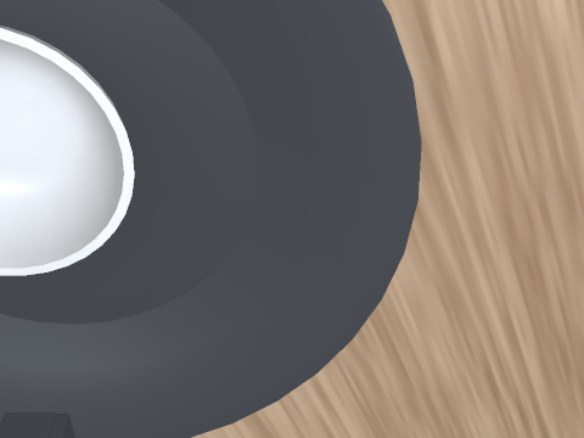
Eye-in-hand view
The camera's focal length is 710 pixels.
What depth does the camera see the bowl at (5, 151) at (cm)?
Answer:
22.7
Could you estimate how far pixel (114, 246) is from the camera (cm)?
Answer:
25.5
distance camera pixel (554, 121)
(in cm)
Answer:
24.4
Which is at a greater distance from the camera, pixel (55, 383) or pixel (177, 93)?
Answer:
pixel (55, 383)
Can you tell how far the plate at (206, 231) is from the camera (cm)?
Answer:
25.5
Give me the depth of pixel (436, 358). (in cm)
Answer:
30.3
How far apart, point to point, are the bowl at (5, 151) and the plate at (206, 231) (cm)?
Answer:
7.1
